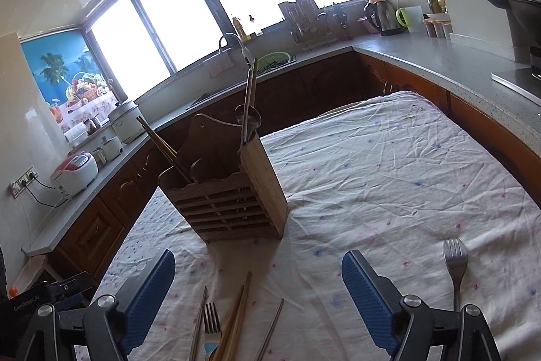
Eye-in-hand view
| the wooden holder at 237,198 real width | 0.190 m |
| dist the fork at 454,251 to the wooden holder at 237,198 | 0.268 m |
